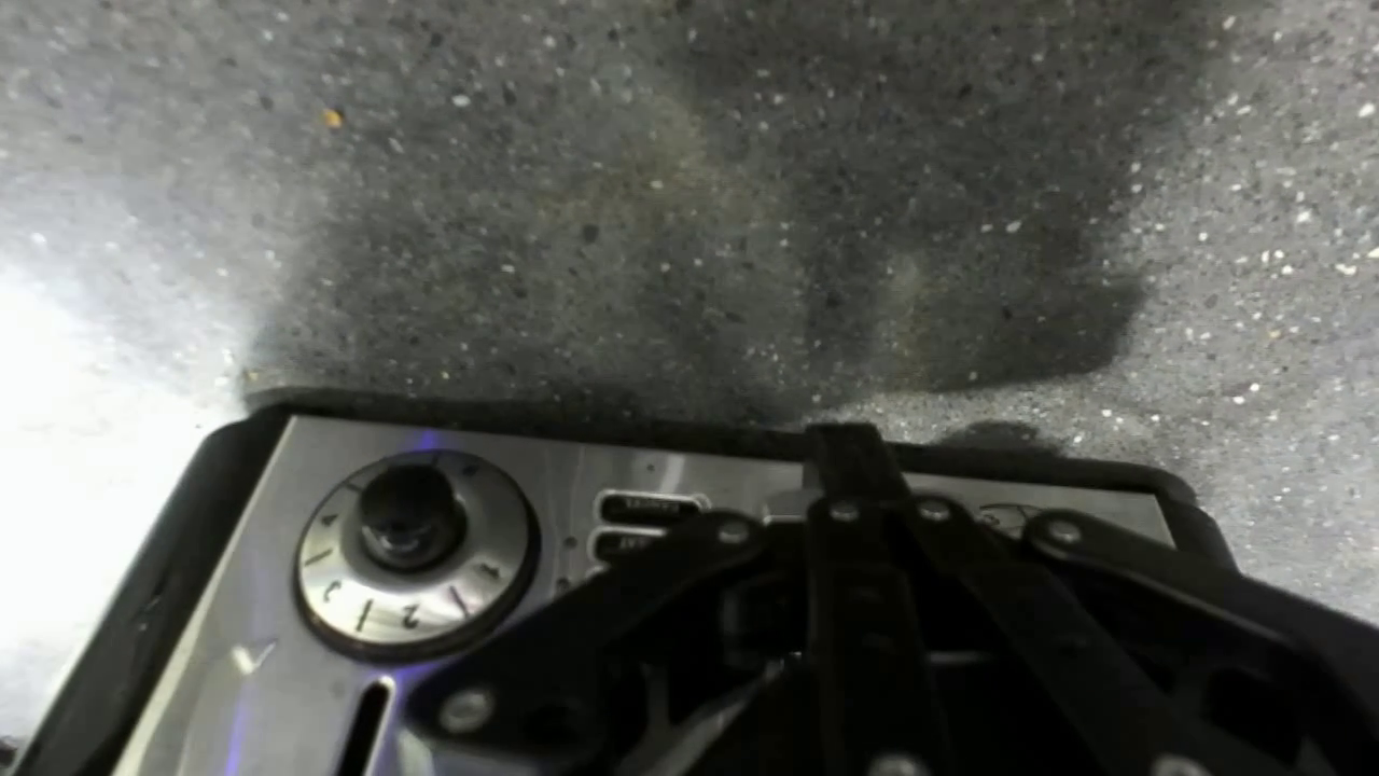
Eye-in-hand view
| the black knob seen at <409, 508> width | 0.8 inches |
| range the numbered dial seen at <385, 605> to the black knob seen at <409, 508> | 0.8 inches |
